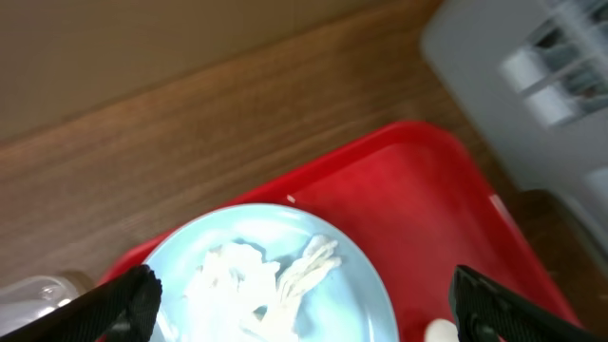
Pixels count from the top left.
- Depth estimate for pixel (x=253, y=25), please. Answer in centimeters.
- 24.9 cm
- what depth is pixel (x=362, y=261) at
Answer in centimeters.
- 22.1 cm
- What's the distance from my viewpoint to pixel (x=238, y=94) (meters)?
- 0.260 m
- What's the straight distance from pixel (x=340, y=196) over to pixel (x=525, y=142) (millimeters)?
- 142 mm
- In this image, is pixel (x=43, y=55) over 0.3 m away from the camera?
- no
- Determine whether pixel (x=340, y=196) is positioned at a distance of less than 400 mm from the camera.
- yes
